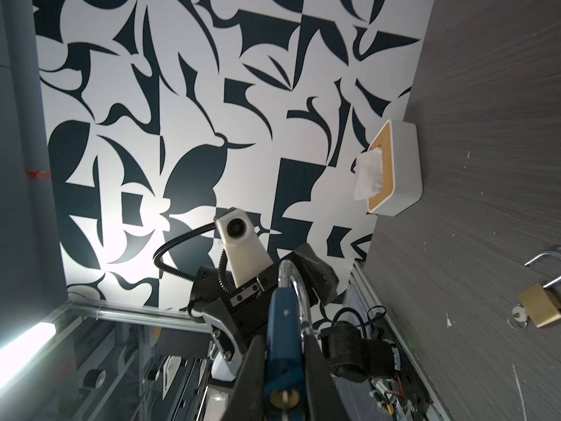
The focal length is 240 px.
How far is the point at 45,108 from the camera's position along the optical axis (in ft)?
2.063

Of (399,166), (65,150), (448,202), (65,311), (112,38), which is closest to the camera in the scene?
(448,202)

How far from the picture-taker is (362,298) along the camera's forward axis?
66.1 cm

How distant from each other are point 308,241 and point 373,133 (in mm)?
354

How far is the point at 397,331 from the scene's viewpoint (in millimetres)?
478

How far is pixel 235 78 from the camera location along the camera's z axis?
620 mm

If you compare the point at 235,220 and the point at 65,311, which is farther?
the point at 65,311

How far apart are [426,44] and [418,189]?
12.43 inches

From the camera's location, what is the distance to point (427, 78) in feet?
1.637

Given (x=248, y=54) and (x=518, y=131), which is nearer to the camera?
(x=518, y=131)

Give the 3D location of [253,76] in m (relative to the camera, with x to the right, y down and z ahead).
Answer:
(-0.070, -0.327, 0.620)

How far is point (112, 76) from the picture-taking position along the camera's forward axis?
613mm

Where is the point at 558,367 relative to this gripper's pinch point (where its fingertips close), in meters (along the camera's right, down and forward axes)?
(0.268, 0.090, 0.127)

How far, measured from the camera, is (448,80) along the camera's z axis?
0.435 metres

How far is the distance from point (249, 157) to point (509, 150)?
0.540 meters

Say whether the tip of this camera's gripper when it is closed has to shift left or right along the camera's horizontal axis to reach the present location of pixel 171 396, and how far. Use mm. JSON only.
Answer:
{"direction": "left", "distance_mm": 30}

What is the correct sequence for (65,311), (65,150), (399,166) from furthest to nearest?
(65,311), (65,150), (399,166)

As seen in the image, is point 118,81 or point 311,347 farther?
point 118,81

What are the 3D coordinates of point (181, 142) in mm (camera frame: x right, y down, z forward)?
(-273, -175, 659)

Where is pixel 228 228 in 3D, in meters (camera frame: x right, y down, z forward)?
(-0.056, 0.019, 0.255)

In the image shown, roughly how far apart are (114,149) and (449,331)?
844 millimetres

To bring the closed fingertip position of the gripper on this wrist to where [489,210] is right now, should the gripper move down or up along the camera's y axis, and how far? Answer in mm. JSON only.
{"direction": "up", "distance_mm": 51}

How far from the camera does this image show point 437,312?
0.381 m

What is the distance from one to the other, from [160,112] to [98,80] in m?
0.161

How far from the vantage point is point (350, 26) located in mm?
594

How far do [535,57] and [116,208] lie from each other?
35.95 inches

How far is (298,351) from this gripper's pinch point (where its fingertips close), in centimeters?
1.8
